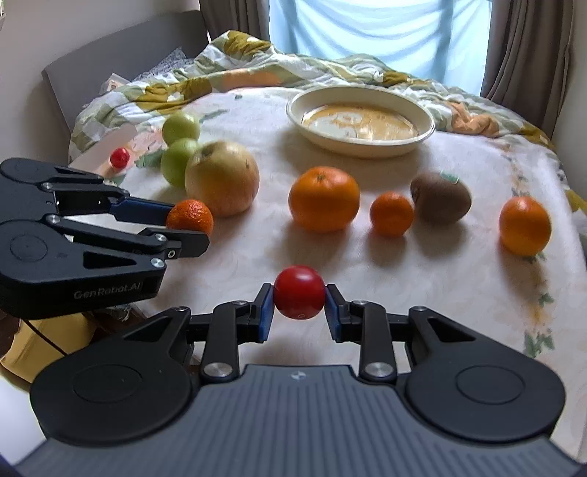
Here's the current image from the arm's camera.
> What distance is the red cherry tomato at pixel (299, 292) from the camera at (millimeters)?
126 millimeters
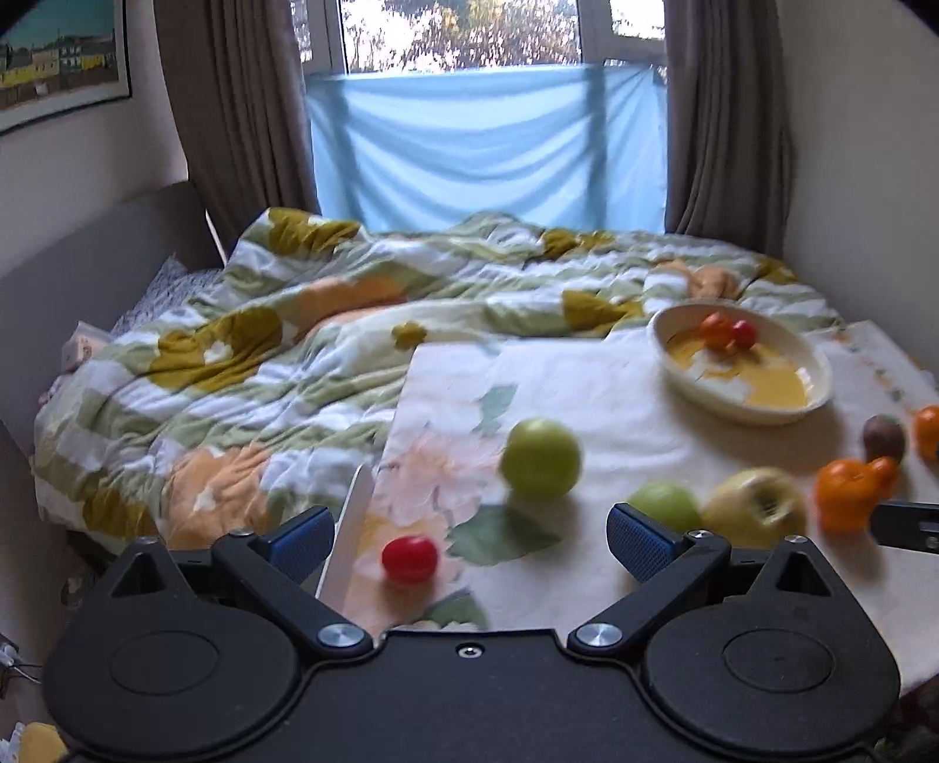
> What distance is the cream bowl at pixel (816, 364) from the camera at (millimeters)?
333 millimeters
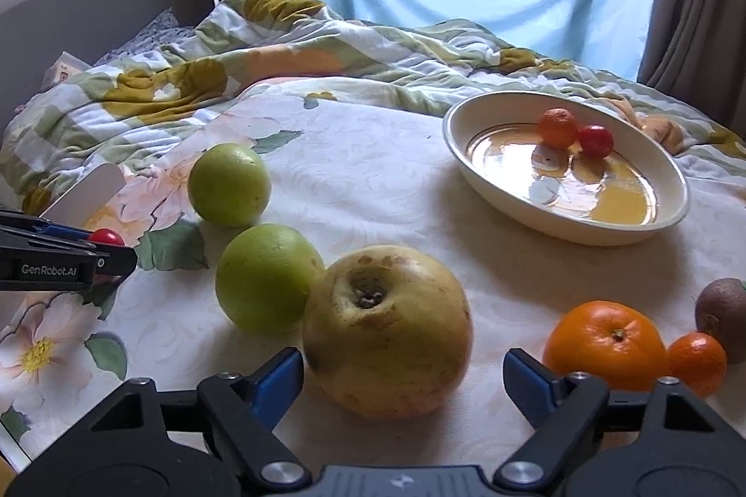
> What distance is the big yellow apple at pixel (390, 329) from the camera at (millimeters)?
136 millimeters
